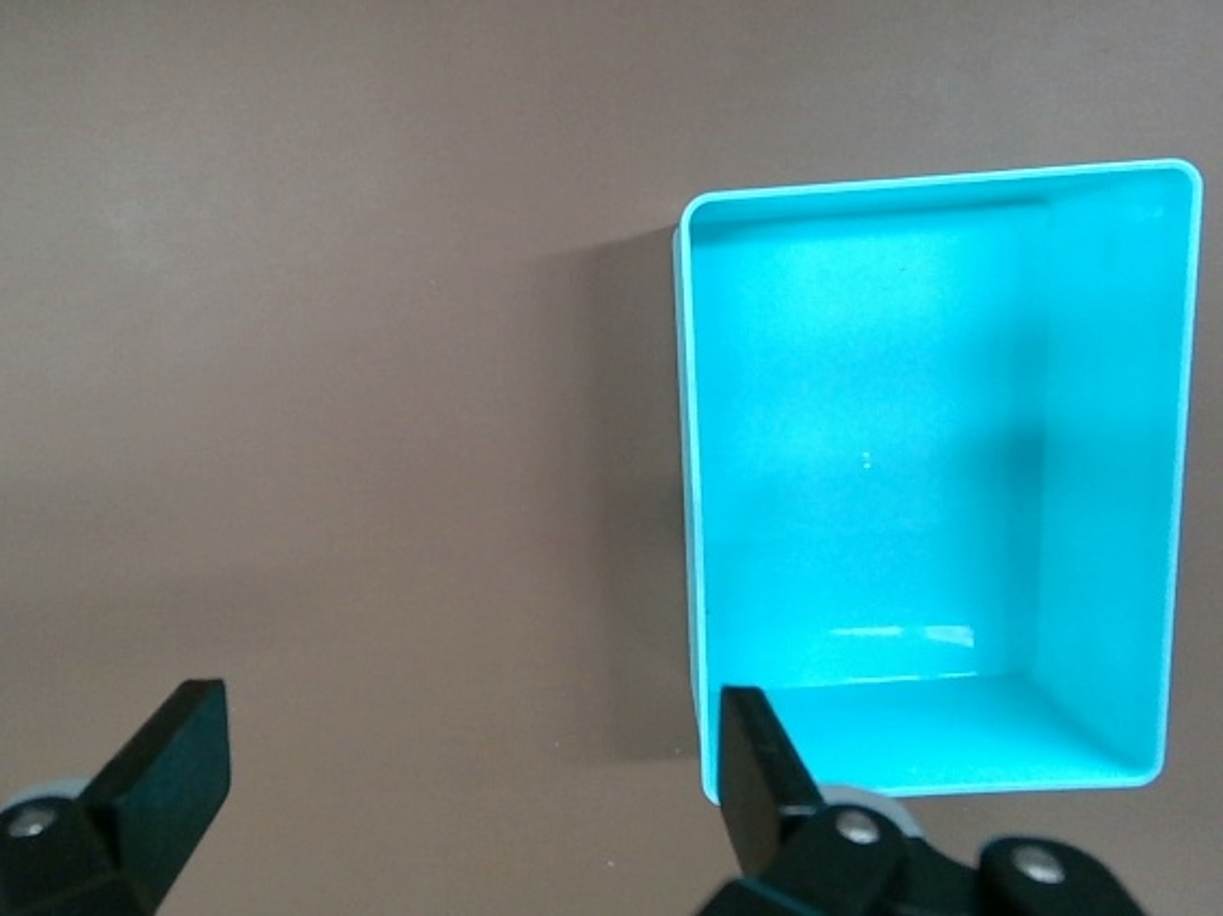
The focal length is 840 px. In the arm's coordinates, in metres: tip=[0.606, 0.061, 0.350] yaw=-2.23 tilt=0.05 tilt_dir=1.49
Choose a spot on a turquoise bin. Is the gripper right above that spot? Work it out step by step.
Turquoise bin: pixel (936, 364)
Where the gripper would land: (536, 414)
Gap right in the picture ≈ 0.239 m
Gap up in the picture ≈ 0.027 m
Picture right, in the arm's axes = (cos(yaw), sin(yaw)) = (cos(-2.23), sin(-2.23)) = (-0.612, -0.790)
Picture up, in the arm's axes = (-sin(yaw), cos(yaw)) = (0.790, -0.612)
Move = gap right * picture right + gap up * picture up = 0.239 * (-0.612, -0.790) + 0.027 * (0.790, -0.612) = (-0.125, -0.205) m
Goal = tip + move = (0.606, 0.061) + (-0.125, -0.205) = (0.481, -0.144) m
Distance to move = sqrt((-0.125)^2 + (-0.205)^2) = 0.240 m
Lined up (within 0.02 m)? 0.240 >= 0.02, so no
